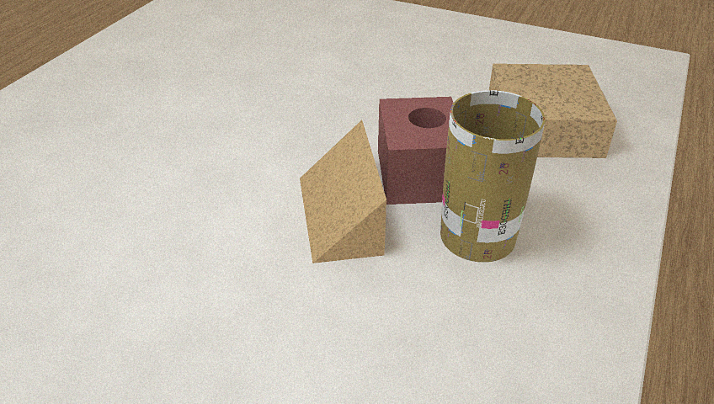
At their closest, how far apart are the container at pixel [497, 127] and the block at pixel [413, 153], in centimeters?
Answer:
about 1.4 centimeters
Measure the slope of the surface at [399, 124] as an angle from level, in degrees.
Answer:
about 0 degrees
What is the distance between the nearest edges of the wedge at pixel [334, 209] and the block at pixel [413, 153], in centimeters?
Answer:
about 1.5 centimeters
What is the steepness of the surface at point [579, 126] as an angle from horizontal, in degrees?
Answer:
about 90 degrees
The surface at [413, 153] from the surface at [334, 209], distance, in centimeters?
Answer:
about 8.8 centimeters
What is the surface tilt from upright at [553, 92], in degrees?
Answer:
about 90 degrees
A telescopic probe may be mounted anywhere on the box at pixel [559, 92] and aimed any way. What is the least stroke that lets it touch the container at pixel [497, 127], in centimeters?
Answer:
about 9.3 centimeters
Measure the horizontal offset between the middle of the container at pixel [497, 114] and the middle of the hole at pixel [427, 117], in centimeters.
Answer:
about 10.6 centimeters
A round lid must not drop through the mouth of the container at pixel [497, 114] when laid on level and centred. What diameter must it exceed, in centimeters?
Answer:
about 7.0 centimeters
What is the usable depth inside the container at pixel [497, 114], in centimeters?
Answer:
about 12.5 centimeters
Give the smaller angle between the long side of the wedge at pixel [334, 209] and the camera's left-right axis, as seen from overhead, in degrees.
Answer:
about 81 degrees
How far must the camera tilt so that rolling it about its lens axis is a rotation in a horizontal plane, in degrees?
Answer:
about 50 degrees
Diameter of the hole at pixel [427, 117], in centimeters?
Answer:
about 3.6 centimeters
